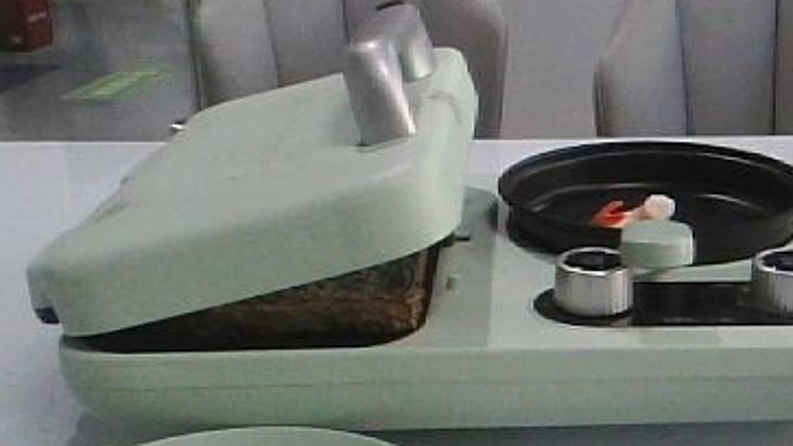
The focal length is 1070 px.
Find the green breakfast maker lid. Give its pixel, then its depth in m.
(285, 195), 0.406 m
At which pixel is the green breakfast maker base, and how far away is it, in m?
(496, 350), 0.427 m
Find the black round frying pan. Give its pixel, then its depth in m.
(739, 204), 0.612 m
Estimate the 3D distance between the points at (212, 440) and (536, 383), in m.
0.132
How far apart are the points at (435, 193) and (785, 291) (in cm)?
14.9
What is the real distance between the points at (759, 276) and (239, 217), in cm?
21.1
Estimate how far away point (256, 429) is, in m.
0.433
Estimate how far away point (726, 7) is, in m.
1.404
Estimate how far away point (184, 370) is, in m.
0.419
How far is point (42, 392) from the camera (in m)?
0.527
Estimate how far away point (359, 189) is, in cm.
40.0
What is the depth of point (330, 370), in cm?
42.1
